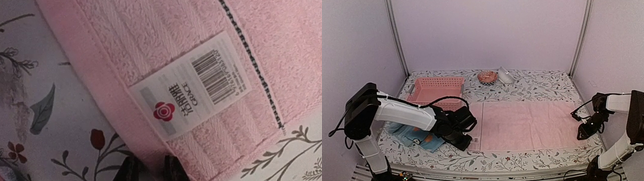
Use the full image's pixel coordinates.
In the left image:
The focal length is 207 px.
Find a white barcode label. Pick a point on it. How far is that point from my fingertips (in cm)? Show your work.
Where the fingertips would meet: at (151, 165), depth ≈ 9.4 cm
White barcode label: at (192, 85), depth ≈ 9.0 cm
Ahead = object depth - fingertip depth = 9.0 - 9.4 = -0.4 cm
Right of the fingertips ≈ 1.8 cm
Down from the fingertips ≈ -4.1 cm
Distance = sqrt(ahead^2 + right^2 + down^2) = sqrt((-0.4)^2 + 1.8^2 + (-4.1)^2) = 4.5 cm
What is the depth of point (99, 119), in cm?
9.2
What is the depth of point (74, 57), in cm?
8.9
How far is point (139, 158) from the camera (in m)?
0.09
